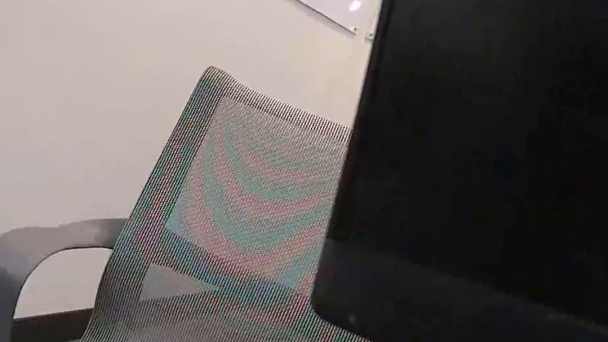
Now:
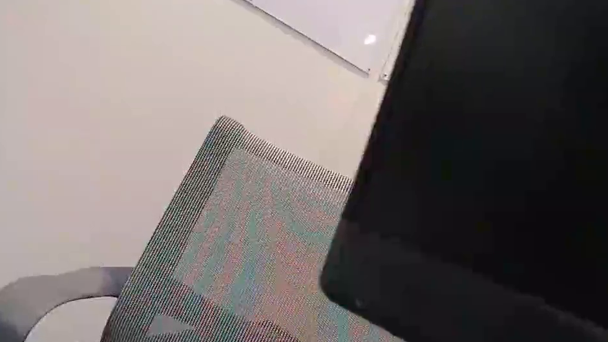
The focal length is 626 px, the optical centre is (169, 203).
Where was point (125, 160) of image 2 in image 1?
[114, 124]
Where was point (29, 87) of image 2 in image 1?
[16, 52]
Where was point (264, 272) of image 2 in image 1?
[256, 219]
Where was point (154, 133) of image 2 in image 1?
[143, 96]
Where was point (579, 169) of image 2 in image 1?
moved
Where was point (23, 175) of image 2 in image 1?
[14, 141]
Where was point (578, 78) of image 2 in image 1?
moved
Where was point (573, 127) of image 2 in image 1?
moved
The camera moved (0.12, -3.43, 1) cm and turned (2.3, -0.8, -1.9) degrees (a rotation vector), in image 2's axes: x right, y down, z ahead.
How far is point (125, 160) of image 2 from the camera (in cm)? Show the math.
Match in image 1: (114, 124)
Lens distortion: small
Corrected for the turn = (114, 124) rotated by (-2.3, 0.8, 1.9) degrees = (125, 148)
Parallax in y = 148 - 160 = -12 px
Pixels from centre = 148 - 203 = -55 px
Depth = (focal length · move down - pixels from centre · move ahead) / parallax = (626 · (-3.43) - (-55) · 1) / (-12) = (-2147.18 - (-55)) / (-12) = -2092.18 / (-12) = 174.3 cm
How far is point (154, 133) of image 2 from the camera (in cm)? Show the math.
Match in image 1: (143, 96)
Lens distortion: small
Corrected for the turn = (143, 96) rotated by (-2.3, 0.8, 1.9) degrees = (155, 121)
Parallax in y = 121 - 133 = -12 px
Pixels from centre = 121 - 203 = -82 px
Depth = (focal length · move down - pixels from centre · move ahead) / parallax = (626 · (-3.43) - (-82) · 1) / (-12) = (-2147.18 - (-82)) / (-12) = -2065.18 / (-12) = 172.1 cm
